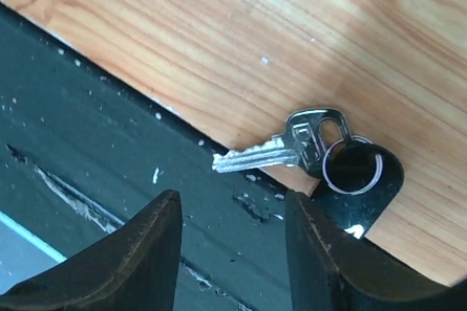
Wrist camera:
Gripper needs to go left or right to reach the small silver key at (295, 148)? right
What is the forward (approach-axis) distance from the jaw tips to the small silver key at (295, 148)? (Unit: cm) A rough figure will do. 1
